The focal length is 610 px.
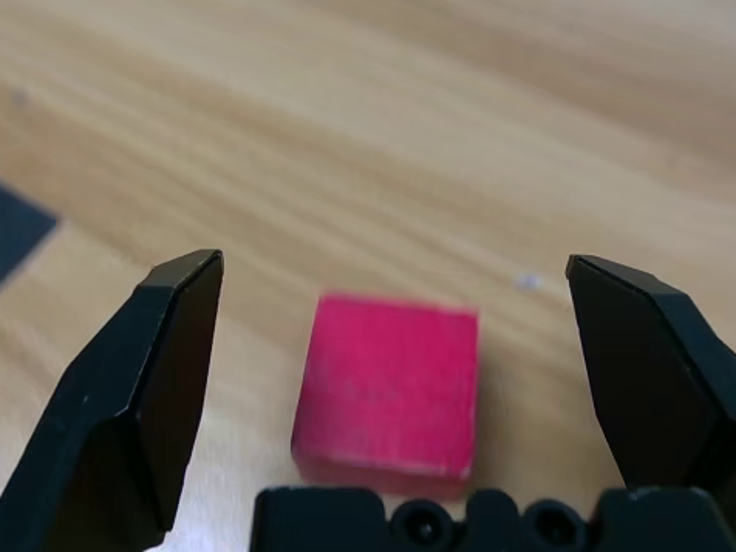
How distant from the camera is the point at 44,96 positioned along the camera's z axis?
0.26m

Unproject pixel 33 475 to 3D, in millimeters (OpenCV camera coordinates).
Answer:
(-39, 23, 69)

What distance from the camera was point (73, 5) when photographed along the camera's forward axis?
0.950 feet

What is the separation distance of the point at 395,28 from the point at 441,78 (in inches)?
1.50

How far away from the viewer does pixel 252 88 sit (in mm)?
251

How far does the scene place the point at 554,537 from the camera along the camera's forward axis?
0.213ft

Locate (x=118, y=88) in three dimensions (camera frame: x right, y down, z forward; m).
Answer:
(-0.108, -0.081, 0.256)

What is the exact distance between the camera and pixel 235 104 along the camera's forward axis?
24.6 cm

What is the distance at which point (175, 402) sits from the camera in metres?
0.10

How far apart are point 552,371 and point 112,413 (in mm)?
135

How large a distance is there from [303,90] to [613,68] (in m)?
0.13

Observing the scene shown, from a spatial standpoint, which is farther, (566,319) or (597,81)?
(597,81)

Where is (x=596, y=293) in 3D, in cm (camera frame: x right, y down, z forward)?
(4.4, 0.3, 11.9)

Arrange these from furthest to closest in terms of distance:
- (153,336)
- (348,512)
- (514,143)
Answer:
(514,143) → (153,336) → (348,512)

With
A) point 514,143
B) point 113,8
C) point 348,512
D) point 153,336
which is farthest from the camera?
point 113,8

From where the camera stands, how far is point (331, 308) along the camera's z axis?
0.16m

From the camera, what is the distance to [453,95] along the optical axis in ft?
0.79

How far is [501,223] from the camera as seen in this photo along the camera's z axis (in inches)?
8.23

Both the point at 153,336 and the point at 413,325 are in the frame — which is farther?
the point at 413,325

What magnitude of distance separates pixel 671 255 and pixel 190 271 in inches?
6.21

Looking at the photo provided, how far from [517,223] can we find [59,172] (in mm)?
175

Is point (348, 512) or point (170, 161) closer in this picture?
point (348, 512)

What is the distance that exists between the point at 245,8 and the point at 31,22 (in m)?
0.11
